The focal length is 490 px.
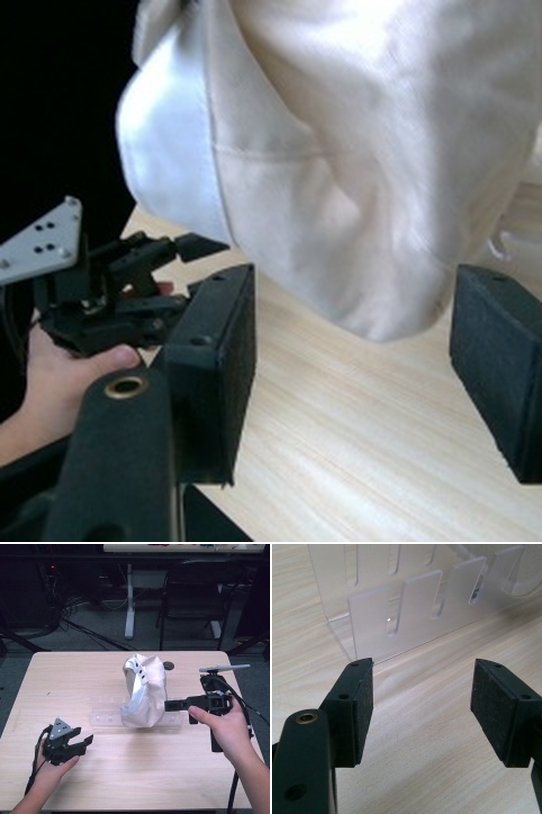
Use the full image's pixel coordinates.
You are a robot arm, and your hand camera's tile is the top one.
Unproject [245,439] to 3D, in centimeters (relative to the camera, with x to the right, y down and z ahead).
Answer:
(-2.0, 13.6, 40.0)

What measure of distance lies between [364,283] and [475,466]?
0.595 ft

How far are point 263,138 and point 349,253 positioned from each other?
0.050 meters

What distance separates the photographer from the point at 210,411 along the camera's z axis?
75 millimetres

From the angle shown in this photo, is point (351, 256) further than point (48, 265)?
No

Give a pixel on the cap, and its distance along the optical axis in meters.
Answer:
[344,136], 0.154 meters

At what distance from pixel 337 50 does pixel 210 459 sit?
0.363 ft

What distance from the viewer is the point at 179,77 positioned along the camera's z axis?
144mm

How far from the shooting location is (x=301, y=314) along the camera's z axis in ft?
1.337

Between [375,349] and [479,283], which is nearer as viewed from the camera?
[479,283]

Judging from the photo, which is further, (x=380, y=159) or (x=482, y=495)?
(x=482, y=495)

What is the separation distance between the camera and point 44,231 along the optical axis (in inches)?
12.77

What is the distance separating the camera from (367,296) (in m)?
0.179

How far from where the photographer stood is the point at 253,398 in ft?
1.342

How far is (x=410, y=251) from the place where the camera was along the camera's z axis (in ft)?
0.527

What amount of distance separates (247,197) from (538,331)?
4.07 inches

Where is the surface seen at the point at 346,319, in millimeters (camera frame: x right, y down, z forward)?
(29, 19, 186)

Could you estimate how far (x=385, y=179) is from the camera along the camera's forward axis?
0.515ft
